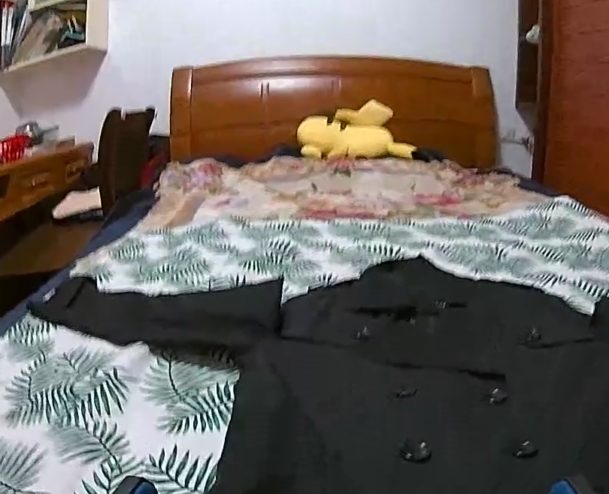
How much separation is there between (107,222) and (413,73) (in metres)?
1.366

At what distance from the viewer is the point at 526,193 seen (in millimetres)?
1291

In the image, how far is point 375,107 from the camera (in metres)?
1.783

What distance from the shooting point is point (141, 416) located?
37.6 centimetres

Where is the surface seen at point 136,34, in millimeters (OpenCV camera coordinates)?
(-756, -989, 1861)

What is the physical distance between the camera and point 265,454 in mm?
279

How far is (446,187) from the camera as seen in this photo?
1.481 metres

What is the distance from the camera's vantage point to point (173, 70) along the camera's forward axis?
6.176 ft

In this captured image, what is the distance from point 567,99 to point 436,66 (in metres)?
0.612

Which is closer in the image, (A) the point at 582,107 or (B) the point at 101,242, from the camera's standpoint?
(B) the point at 101,242

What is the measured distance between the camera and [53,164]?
5.293 ft

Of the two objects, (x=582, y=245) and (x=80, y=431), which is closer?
(x=80, y=431)

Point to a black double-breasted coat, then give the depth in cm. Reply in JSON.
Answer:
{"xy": [439, 441], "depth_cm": 30.9}

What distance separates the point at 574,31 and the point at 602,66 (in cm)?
25.9

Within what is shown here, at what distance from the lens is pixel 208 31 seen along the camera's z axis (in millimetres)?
1885

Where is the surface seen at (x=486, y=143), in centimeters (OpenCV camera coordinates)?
(78.1, -49.1, 193.0)

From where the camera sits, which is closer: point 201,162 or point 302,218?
point 302,218

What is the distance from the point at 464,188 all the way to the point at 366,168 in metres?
0.344

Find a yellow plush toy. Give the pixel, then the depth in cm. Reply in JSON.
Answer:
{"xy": [353, 131], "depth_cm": 174.3}
